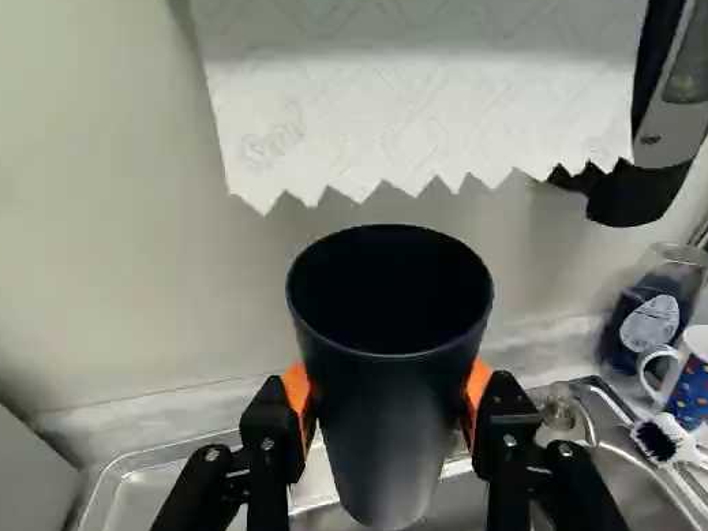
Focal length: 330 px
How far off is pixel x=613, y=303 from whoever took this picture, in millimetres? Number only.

497

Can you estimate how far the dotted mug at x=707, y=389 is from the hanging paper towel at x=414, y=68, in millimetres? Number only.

536

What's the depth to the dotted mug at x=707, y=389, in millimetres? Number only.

358

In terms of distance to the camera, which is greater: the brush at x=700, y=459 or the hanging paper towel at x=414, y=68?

brush

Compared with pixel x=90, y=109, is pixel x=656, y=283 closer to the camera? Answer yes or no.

No.

